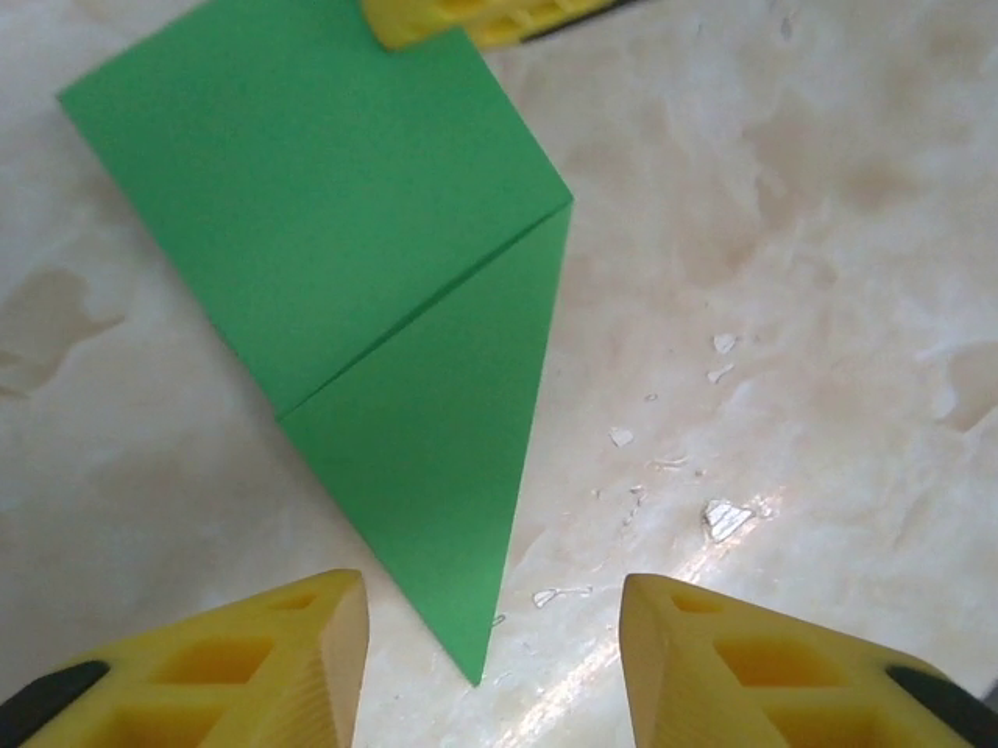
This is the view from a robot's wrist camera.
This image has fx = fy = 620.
distance camera to the part-folded green paper near (359, 234): 15.8 cm.
the part-folded green paper near (359, 234) left/right of gripper: Left.
EE-frame vertical error the part-folded green paper near (359, 234): 3.6 cm up.
